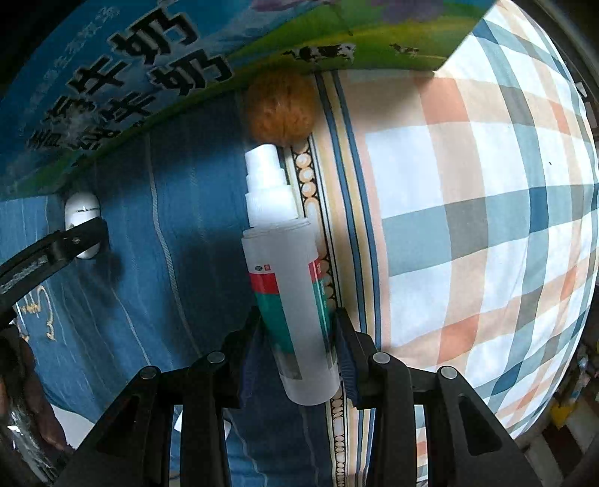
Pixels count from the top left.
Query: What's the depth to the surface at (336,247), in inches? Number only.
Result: 4
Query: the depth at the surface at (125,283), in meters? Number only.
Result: 0.12
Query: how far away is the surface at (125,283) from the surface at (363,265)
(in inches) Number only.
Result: 6
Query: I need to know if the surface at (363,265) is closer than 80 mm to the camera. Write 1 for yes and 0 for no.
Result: 0
